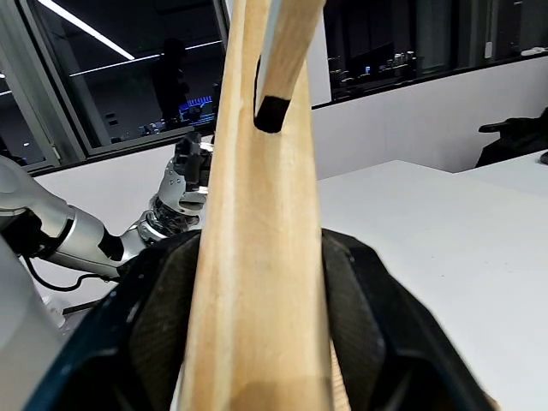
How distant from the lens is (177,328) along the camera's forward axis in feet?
0.228

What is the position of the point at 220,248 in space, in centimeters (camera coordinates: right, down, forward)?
(-1.5, 0.8, 7.8)

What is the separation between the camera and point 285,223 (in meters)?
0.083

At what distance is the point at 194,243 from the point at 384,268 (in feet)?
0.183

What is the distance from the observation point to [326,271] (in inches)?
3.17

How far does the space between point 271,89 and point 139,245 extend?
0.363 metres

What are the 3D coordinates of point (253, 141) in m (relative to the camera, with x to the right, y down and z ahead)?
(-0.006, -0.028, 0.092)

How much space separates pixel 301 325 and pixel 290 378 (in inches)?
0.50

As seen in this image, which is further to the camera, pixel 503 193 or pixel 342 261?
pixel 503 193

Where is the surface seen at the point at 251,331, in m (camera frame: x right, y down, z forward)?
(-0.005, 0.030, 0.069)

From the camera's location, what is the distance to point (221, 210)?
84 mm

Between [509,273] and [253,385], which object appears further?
[509,273]

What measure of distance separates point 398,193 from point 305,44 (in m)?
0.697

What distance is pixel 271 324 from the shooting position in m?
0.070

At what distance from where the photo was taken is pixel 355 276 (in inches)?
2.56

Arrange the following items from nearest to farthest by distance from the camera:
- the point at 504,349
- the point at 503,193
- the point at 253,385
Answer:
the point at 253,385, the point at 504,349, the point at 503,193

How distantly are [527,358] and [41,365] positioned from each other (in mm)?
466

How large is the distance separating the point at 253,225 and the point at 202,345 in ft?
0.118

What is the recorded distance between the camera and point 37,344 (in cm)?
22.5

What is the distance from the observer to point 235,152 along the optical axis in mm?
90

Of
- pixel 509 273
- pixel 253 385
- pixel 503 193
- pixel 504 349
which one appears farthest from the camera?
pixel 503 193

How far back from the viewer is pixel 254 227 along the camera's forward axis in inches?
3.20

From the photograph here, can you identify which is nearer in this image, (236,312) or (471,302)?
(236,312)
